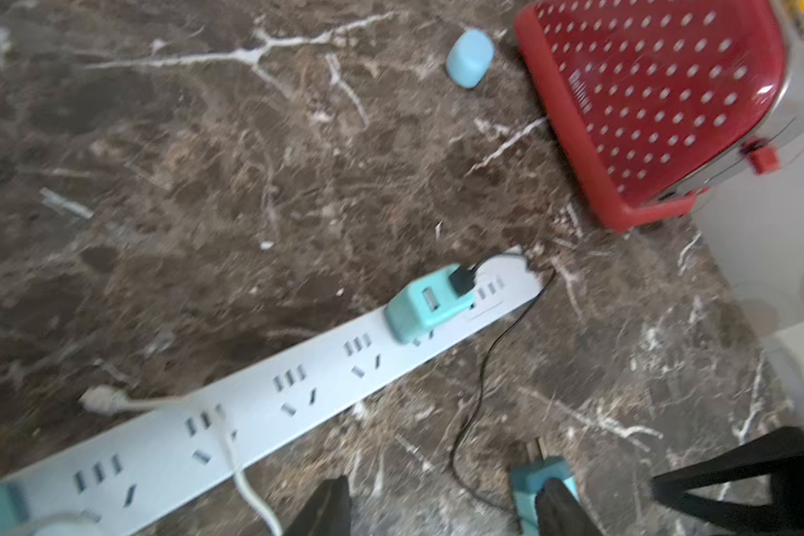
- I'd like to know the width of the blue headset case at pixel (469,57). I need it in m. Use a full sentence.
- The real-world width of the blue headset case at pixel (469,57) is close to 0.040 m.
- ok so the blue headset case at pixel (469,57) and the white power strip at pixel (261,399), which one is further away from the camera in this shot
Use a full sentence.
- As for the blue headset case at pixel (469,57) and the white power strip at pixel (261,399), the farther away is the blue headset case.
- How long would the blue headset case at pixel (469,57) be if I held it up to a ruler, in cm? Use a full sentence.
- The true length of the blue headset case at pixel (469,57), not its pixel size, is 5.7 cm.
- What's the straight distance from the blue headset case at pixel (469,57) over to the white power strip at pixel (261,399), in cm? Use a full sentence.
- Taking depth into account, the blue headset case at pixel (469,57) and the white power strip at pixel (261,399) are 34.6 cm apart.
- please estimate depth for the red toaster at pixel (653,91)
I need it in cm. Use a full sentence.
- From the lens, the red toaster at pixel (653,91) is about 33.4 cm away.
